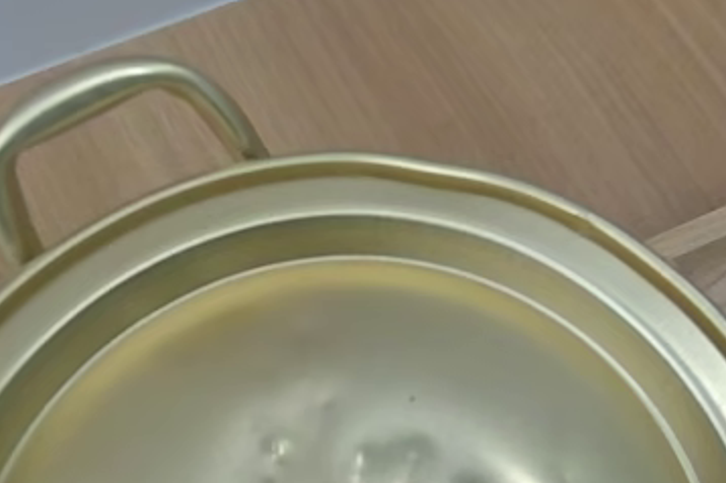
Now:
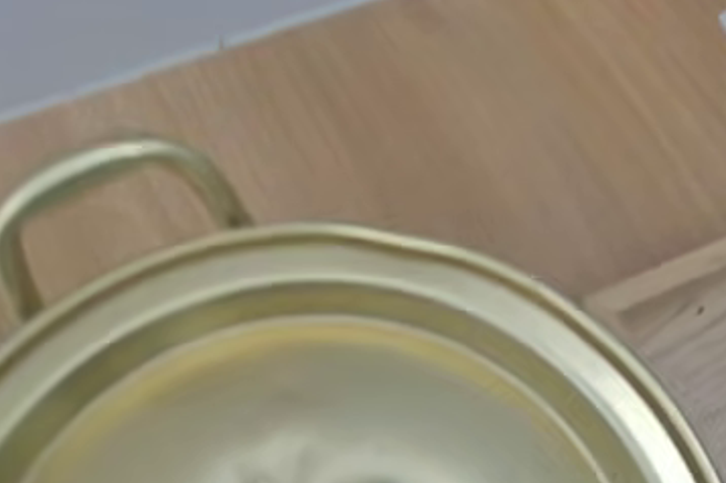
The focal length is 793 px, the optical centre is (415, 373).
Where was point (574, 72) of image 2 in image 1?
[618, 10]
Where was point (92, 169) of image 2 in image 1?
[89, 94]
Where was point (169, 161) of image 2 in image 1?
[177, 85]
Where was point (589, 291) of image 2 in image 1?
[641, 237]
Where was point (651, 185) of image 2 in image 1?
[705, 128]
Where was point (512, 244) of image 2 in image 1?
[553, 194]
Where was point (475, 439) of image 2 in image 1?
[520, 386]
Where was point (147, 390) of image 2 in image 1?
[155, 340]
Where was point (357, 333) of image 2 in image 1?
[386, 273]
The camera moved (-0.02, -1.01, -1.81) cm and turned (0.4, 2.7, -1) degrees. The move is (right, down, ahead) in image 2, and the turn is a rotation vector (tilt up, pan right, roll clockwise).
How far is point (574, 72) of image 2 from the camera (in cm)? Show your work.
In image 1: (618, 10)
Lens distortion: small
Corrected for the turn = (618, 10) rotated by (-0.4, -2.7, 1) degrees = (584, 24)
Disparity in y = 24 - 72 = -48 px
Pixels from centre = 24 - 373 = -349 px
Depth = (focal length * move down - pixels from centre * move ahead) / disparity = (793 * (-1.01) - (-349) * (-1.81)) / (-48) = (-800.93 - 631.69) / (-48) = -1432.62 / (-48) = 29.8 cm
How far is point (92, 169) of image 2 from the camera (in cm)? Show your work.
In image 1: (89, 94)
Lens distortion: small
Corrected for the turn = (89, 94) rotated by (-0.4, -2.7, 1) degrees = (50, 88)
Disparity in y = 88 - 169 = -81 px
Pixels from centre = 88 - 373 = -285 px
Depth = (focal length * move down - pixels from centre * move ahead) / disparity = (793 * (-1.01) - (-285) * (-1.81)) / (-81) = (-800.93 - 515.85) / (-81) = -1316.78 / (-81) = 16.3 cm
